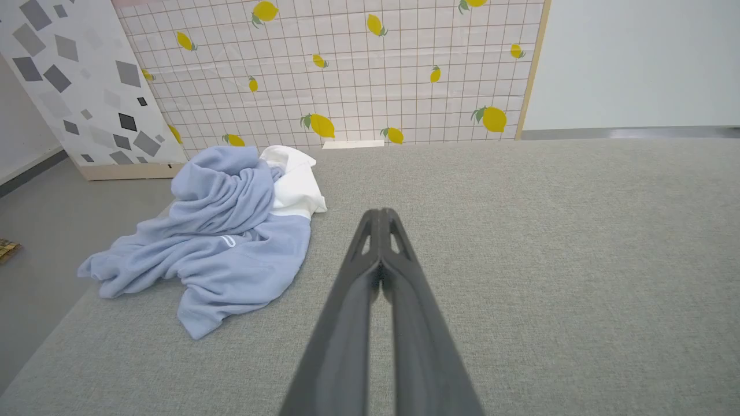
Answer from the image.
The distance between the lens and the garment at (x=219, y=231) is 0.28 m.
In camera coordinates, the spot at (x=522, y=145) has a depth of 0.46 m.
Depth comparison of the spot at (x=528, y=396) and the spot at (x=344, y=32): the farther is the spot at (x=344, y=32).
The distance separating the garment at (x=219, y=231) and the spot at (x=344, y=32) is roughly 0.74 m.
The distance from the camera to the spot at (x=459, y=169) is 0.40 m.
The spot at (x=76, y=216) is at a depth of 1.01 m.
